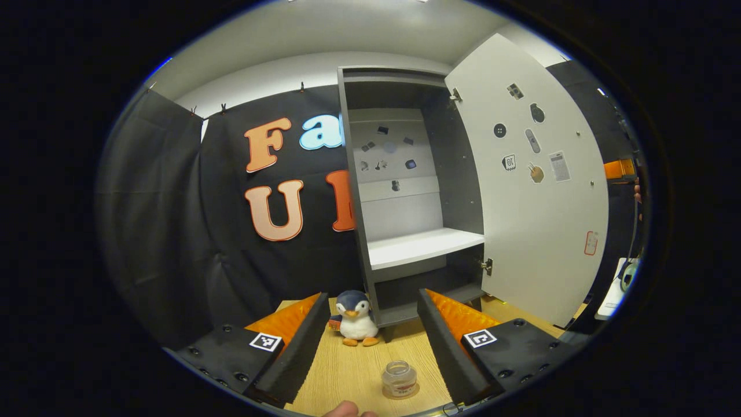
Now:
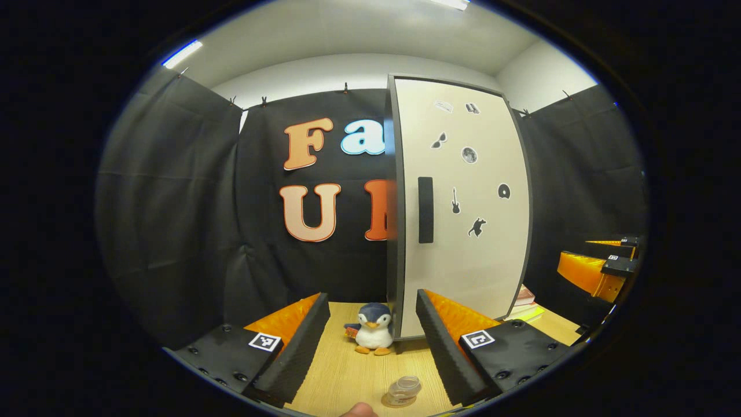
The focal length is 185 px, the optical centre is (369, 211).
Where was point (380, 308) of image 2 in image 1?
[356, 295]
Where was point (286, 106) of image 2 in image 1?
[245, 111]
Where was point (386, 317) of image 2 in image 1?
[364, 304]
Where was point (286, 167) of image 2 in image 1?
[248, 169]
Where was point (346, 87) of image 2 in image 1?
[302, 86]
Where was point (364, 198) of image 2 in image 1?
[327, 190]
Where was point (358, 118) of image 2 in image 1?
[315, 114]
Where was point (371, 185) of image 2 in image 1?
[333, 177]
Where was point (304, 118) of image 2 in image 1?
[263, 120]
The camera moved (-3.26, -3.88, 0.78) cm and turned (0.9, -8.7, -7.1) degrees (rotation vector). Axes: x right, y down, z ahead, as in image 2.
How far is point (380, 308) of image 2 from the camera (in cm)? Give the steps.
Same point in image 1: (356, 295)
Lens distortion: too large to triangulate
Depth ≈ 46.5 cm
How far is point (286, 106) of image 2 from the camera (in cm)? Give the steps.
Same point in image 1: (245, 111)
Lens distortion: too large to triangulate
Depth ≈ 90.3 cm
